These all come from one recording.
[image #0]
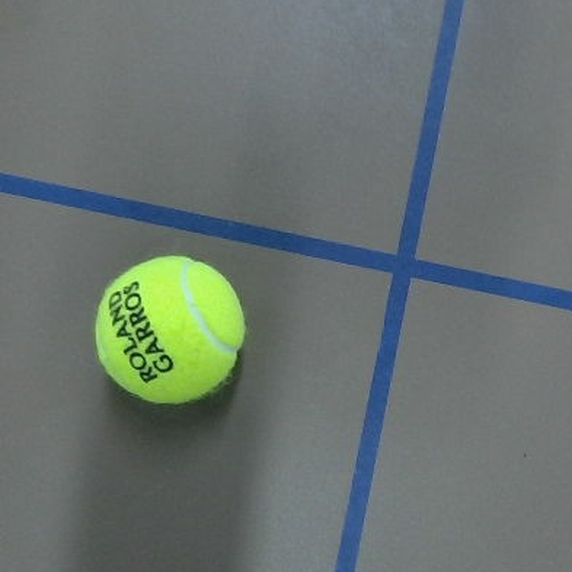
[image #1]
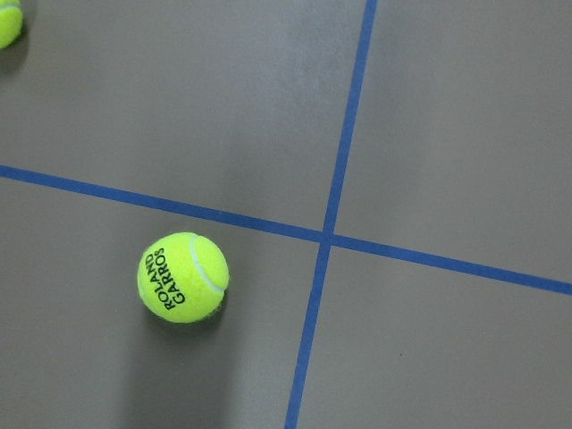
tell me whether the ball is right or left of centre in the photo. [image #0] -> Left
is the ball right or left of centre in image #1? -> Left
